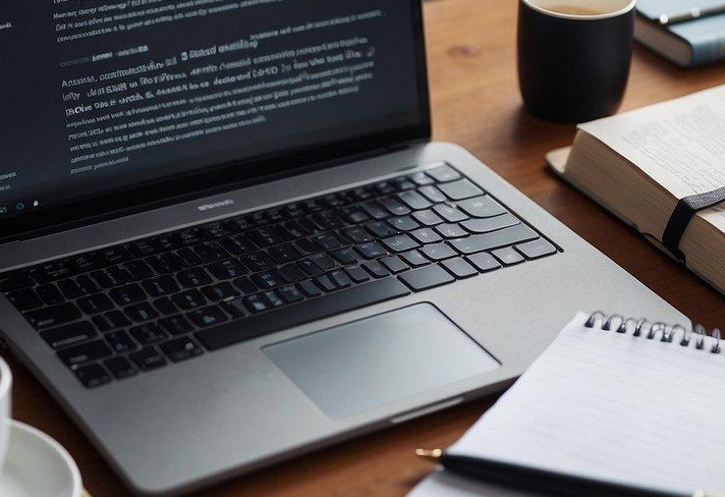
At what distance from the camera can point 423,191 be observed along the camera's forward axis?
0.99 m

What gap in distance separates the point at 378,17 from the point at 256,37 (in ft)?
0.38

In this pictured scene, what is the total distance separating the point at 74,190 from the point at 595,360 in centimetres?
41

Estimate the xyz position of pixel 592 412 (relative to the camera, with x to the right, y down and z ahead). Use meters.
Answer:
(0.14, 0.10, 0.73)

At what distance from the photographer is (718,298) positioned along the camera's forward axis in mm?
906

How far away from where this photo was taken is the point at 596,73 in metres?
1.11

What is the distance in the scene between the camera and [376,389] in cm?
78

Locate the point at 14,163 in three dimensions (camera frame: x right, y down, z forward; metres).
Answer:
(-0.26, -0.06, 0.88)

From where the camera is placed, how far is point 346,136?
1013 mm

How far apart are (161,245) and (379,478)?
275mm

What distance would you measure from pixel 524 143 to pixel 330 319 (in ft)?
1.19

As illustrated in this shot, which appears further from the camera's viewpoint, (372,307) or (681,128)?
(681,128)

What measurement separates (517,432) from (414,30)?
438 mm

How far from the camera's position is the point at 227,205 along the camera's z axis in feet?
3.13

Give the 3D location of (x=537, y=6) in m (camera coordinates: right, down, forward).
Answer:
(0.17, -0.24, 1.17)

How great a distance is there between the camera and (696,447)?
0.71m

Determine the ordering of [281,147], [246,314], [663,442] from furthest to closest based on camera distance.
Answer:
[281,147] → [246,314] → [663,442]

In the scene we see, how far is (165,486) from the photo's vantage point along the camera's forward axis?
0.69 metres

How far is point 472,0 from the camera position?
1.41 meters

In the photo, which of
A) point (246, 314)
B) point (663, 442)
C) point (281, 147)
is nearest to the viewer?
point (663, 442)

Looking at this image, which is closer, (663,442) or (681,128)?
(663,442)

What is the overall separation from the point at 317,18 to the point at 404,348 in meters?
0.32

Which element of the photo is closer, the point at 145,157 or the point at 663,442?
the point at 663,442
